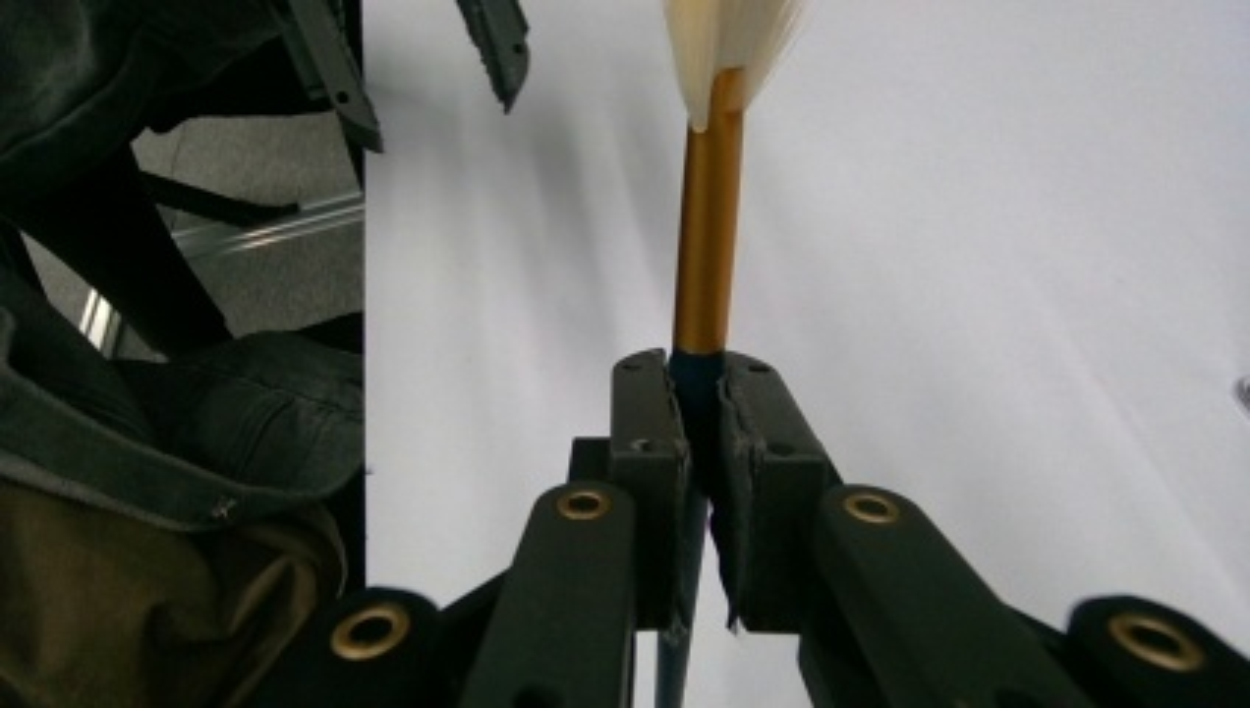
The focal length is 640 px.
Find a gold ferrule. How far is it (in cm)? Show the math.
Position in the image: (714, 146)
Opposite edges: (700, 353), (718, 76)
Size in the image = √((718 - 700)² + (353 - 76)²) = 278 px
Physical size ≈ 3.7 cm
Distance from the camera = focal length · physical size / size in the image = 640 · 3.7 / 278 = 8.5 cm
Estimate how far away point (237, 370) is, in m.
0.380
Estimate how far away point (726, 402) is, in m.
0.091
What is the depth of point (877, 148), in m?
0.298
